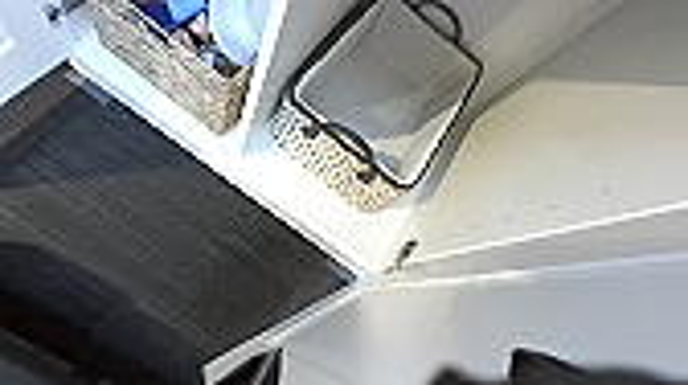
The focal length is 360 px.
Question: What's the camera's distance to the spot at pixel <309, 116>?
Answer: 62.2 centimeters

Question: Which has the lower depth value, the spot at pixel <141, 96> or the spot at pixel <18, 34>?
Answer: the spot at pixel <18, 34>

Question: How far does the spot at pixel <133, 169> sit from the spot at pixel <145, 231>?
Answer: 13.4 centimeters

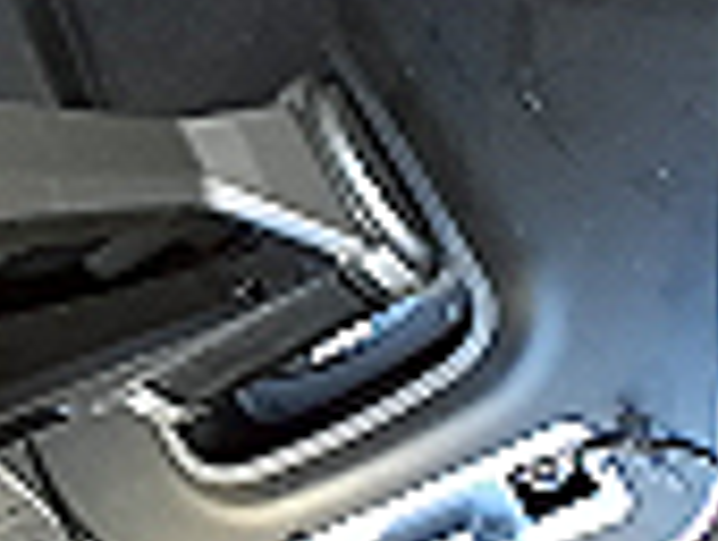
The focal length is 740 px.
Question: What's the camera's distance to the spot at pixel <274, 122>?
Answer: 31.0 centimeters

Question: Which has the lower depth value, the spot at pixel <215, 300> or the spot at pixel <536, 80>?
Answer: the spot at pixel <215, 300>

Question: How far does the spot at pixel <215, 300> sit from the spot at pixel <536, 80>?
Answer: 23.1 centimeters

